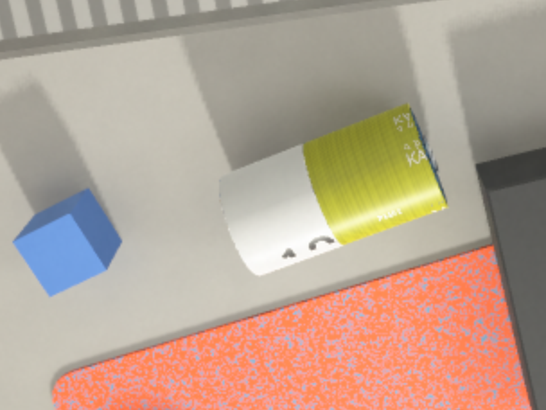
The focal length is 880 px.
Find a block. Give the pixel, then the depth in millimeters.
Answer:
(69, 243), 274 millimeters

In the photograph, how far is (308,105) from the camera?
27.4 cm

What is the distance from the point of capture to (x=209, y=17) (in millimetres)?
280

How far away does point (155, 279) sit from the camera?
30.1 cm

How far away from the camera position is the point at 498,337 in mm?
299

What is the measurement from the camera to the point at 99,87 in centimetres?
27.7

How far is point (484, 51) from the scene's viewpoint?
0.264 meters

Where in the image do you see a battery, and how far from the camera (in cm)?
(331, 191), 25.0 cm
